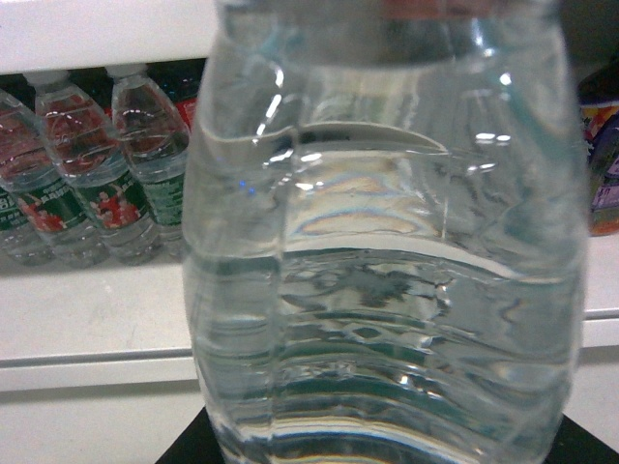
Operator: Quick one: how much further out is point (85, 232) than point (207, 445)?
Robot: 35.0 cm
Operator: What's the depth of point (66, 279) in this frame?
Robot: 44.3 cm
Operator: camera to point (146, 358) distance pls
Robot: 36.4 cm
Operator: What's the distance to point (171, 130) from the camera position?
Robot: 33.8 cm
